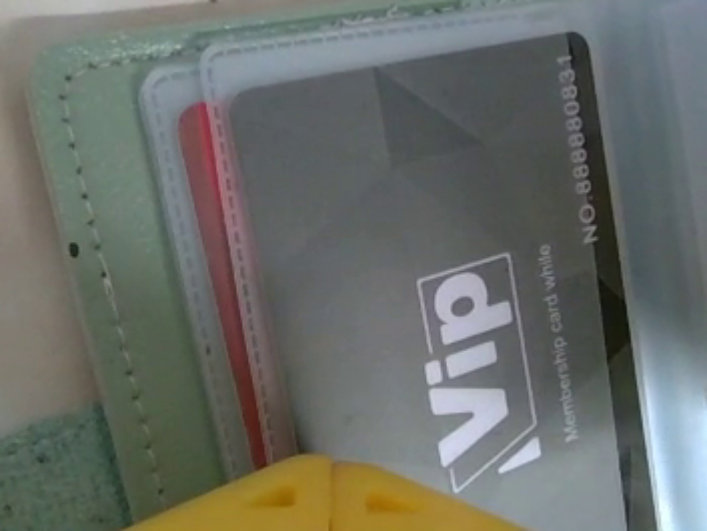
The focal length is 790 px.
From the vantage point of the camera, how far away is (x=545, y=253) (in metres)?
0.112

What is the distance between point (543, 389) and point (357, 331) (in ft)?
0.102

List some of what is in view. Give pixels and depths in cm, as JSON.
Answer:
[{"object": "green cover", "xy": [99, 247], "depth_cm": 8.9}, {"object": "red card", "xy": [223, 287], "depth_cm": 9.3}]

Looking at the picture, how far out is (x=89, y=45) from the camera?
0.088 m

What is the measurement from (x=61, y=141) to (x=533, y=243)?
0.209 ft

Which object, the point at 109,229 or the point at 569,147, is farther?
the point at 569,147

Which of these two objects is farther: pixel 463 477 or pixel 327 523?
pixel 463 477

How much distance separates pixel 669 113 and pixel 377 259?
0.177 feet

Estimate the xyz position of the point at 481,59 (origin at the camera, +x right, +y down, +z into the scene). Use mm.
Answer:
(17, -28, 105)

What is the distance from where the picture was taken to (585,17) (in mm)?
112

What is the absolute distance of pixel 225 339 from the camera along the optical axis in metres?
0.094

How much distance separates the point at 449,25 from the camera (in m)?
0.103

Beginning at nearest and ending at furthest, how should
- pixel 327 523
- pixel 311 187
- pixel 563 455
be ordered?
pixel 327 523
pixel 311 187
pixel 563 455

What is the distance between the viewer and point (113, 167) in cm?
8.9

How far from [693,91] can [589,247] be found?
0.104 feet

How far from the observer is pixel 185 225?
0.091 m

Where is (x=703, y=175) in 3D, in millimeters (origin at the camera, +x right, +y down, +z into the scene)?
(55, -14, 124)

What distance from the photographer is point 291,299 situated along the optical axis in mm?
97
